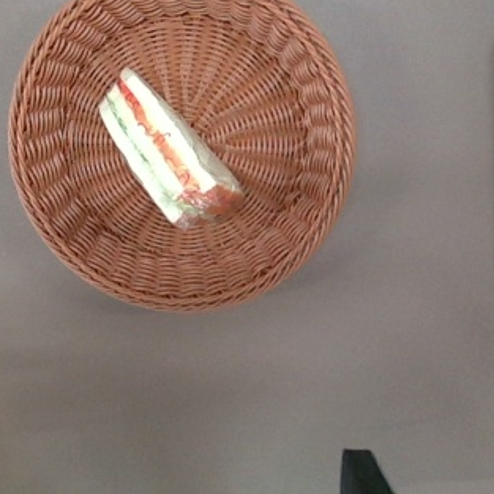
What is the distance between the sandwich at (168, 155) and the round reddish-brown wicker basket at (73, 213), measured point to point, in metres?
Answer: Roughly 0.139 m.
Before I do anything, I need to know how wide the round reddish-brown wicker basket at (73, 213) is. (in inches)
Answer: Maybe 11.5 in.
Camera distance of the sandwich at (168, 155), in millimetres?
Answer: It's 472 mm away.
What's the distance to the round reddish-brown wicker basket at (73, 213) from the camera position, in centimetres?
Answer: The depth is 56.7 cm.
